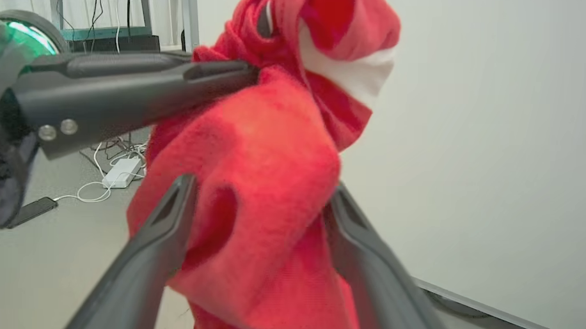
Which is farther from the spot the photo was taken from, the surface at column 132, row 268 or the surface at column 565, row 175? Tell me briefly.

The surface at column 565, row 175 is the more distant one.

is the surface at column 472, row 185 more distant from the lens than the surface at column 84, row 182
Write 1 for yes and 0 for no.

0

How far is the surface at column 526, row 110 from where the picture was taken? Tell me briefly.

Estimated at 51.9 cm.

